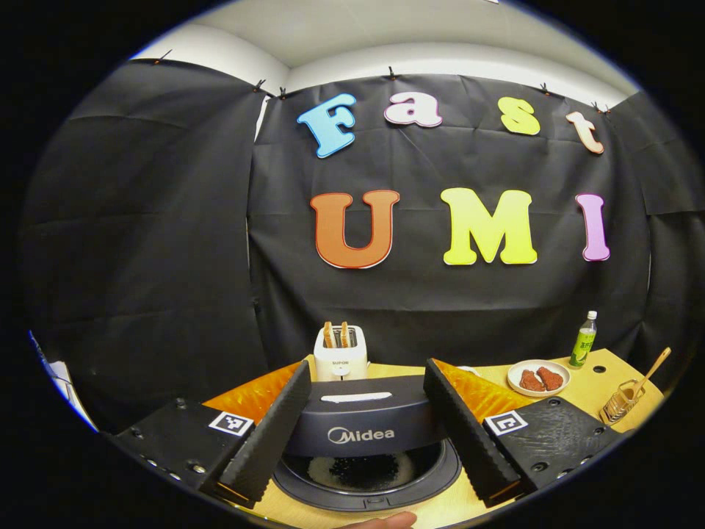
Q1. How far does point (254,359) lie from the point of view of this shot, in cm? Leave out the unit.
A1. 84.2

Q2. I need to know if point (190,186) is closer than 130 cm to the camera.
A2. Yes

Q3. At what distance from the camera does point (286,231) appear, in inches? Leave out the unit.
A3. 32.3

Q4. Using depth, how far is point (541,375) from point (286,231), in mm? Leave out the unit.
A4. 975

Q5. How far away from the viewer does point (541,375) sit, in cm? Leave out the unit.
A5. 40.3

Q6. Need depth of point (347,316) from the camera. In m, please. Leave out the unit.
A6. 0.776

